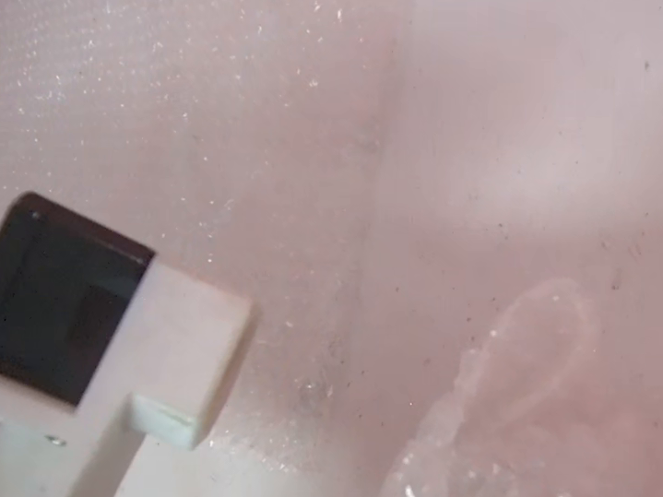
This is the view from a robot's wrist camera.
Depth to the flat bubble wrap sheet at pixel (185, 83), please. [centimetres] Digits only.
=> 36.7
how much behind point (569, 244) is point (156, 118)
[centimetres] Digits only.
=> 19.2
What is the depth value of point (293, 467), in centimetres? Digits only.
=> 24.8
Quick one: depth of point (600, 185), in centimetres? Digits only.
=> 18.6
How far is point (444, 2) from the flat bubble wrap sheet at pixel (185, 83), in centimetres? Digits only.
=> 16.4
If you stretched a string from point (569, 244) straight to point (506, 65), how long would it be, in centimetres? Digits only.
=> 7.0
For this image, determine the depth of point (506, 65). [centimetres] Digits only.
=> 22.4
What is the depth value of point (444, 2), in centimetres? Digits only.
=> 25.3
